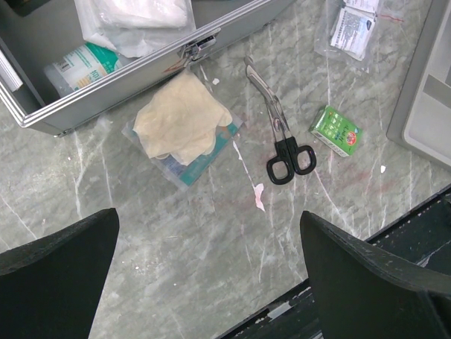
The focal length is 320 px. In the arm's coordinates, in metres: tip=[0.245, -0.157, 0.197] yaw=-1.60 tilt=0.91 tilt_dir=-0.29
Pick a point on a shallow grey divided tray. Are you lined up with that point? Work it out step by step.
Shallow grey divided tray: pixel (448, 108)
Going straight down, the gripper lands at: (157, 194)
Error right in the picture ≈ 0.389 m
Error up in the picture ≈ 0.116 m
Picture right, in the arm's axes = (cos(yaw), sin(yaw)) = (cos(-1.60), sin(-1.60)) = (-0.029, -1.000)
Picture up, in the arm's axes = (-sin(yaw), cos(yaw)) = (1.000, -0.029)
Move = error right × picture right + error up × picture up = 0.389 × (-0.029, -1.000) + 0.116 × (1.000, -0.029) = (0.105, -0.392) m
Target = tip + move = (0.245, -0.157) + (0.105, -0.392) = (0.350, -0.549) m
Length of the move = √(0.105² + (-0.392)²) = 0.406 m
Lined up (within 0.02 m)? 0.406 ≥ 0.02, so no
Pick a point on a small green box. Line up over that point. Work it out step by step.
Small green box: pixel (334, 130)
Going straight down, the gripper lands at: (157, 194)
Error right in the picture ≈ 0.194 m
Error up in the picture ≈ 0.074 m
Picture right, in the arm's axes = (cos(yaw), sin(yaw)) = (cos(-1.60), sin(-1.60)) = (-0.029, -1.000)
Picture up, in the arm's axes = (-sin(yaw), cos(yaw)) = (1.000, -0.029)
Move = error right × picture right + error up × picture up = 0.194 × (-0.029, -1.000) + 0.074 × (1.000, -0.029) = (0.068, -0.196) m
Target = tip + move = (0.245, -0.157) + (0.068, -0.196) = (0.313, -0.353) m
Length of the move = √(0.068² + (-0.196)²) = 0.207 m
Lined up already (within 0.02 m)? 0.207 ≥ 0.02, so no
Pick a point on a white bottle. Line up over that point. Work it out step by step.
White bottle: pixel (91, 62)
Going straight down, the gripper lands at: (157, 194)
Error right in the picture ≈ -0.061 m
Error up in the picture ≈ 0.109 m
Picture right, in the arm's axes = (cos(yaw), sin(yaw)) = (cos(-1.60), sin(-1.60)) = (-0.029, -1.000)
Picture up, in the arm's axes = (-sin(yaw), cos(yaw)) = (1.000, -0.029)
Move = error right × picture right + error up × picture up = -0.061 × (-0.029, -1.000) + 0.109 × (1.000, -0.029) = (0.111, 0.058) m
Target = tip + move = (0.245, -0.157) + (0.111, 0.058) = (0.356, -0.099) m
Length of the move = √(0.111² + 0.058²) = 0.125 m
Lined up already (within 0.02 m)? 0.125 ≥ 0.02, so no
